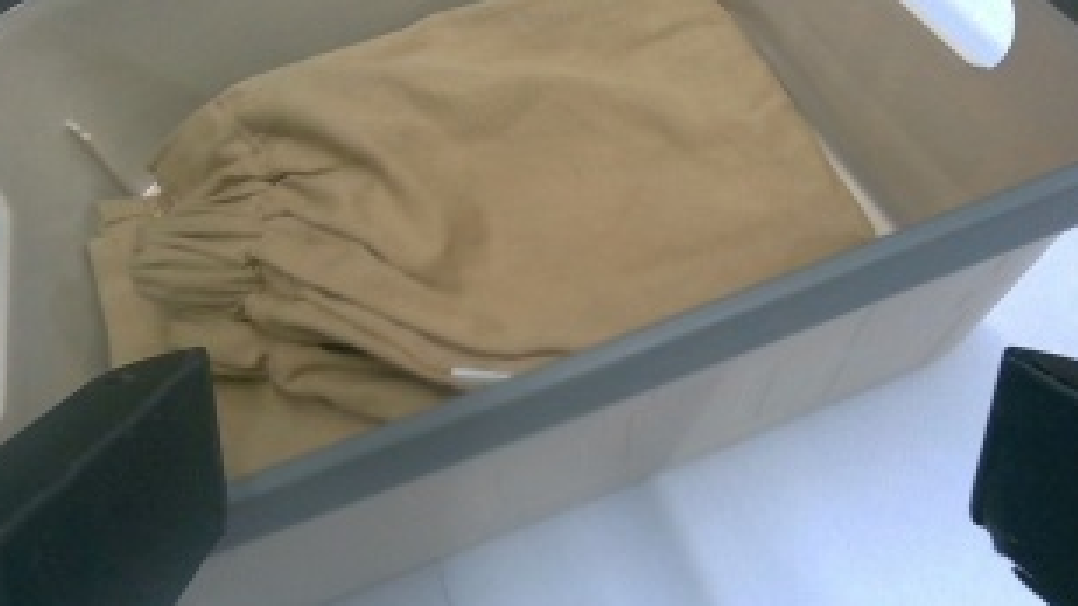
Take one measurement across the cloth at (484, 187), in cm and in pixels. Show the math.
Physical span: about 22.3 cm
Endpoints: (112, 328), (774, 79)
Apparent span = sqrt((774 - 112)^2 + (328 - 79)^2) = 707 px
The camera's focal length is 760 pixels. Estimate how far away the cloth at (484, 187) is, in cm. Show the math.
Distance = focal length * physical span / apparent span = 760 * 22.3 / 707 = 24.0 cm
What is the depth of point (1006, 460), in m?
0.085
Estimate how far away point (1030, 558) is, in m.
0.083
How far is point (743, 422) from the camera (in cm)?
19.1
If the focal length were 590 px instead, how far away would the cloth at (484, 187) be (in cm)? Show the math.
Distance = focal length * physical span / apparent span = 590 * 22.3 / 707 = 18.6 cm
